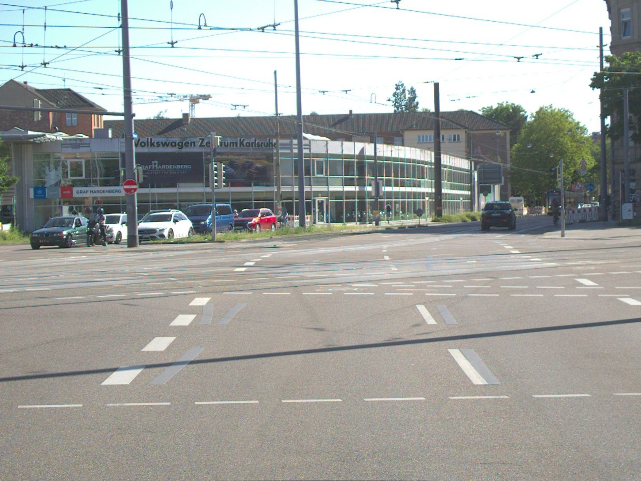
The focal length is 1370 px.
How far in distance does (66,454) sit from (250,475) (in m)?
1.42

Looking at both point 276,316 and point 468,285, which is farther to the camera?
point 468,285

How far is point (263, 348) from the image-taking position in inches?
607

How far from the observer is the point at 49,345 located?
52.3 ft

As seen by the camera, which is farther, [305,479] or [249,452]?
[249,452]

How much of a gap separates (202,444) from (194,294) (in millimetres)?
14039

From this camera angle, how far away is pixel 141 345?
52.3 ft

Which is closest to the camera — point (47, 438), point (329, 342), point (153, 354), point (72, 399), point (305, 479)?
point (305, 479)

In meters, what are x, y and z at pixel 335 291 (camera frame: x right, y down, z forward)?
(0.26, 0.87, 23.81)

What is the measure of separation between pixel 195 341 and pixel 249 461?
7866mm

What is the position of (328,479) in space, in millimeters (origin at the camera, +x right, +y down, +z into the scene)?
(44, 1370, 7909)

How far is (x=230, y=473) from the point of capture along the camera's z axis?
815 cm

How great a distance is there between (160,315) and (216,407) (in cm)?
851

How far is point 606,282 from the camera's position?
85.0 ft

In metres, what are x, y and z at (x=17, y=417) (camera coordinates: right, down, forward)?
(-2.31, 1.34, 10.48)

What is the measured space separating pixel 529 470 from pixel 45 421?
3916 mm

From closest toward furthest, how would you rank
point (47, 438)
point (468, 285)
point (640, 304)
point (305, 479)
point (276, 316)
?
point (305, 479)
point (47, 438)
point (276, 316)
point (640, 304)
point (468, 285)

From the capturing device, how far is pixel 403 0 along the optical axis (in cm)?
2855

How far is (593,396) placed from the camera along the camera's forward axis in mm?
11506

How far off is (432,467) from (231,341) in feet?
26.8

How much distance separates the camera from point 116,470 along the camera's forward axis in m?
8.23

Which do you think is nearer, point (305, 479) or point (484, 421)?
point (305, 479)

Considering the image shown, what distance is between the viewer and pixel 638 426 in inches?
392
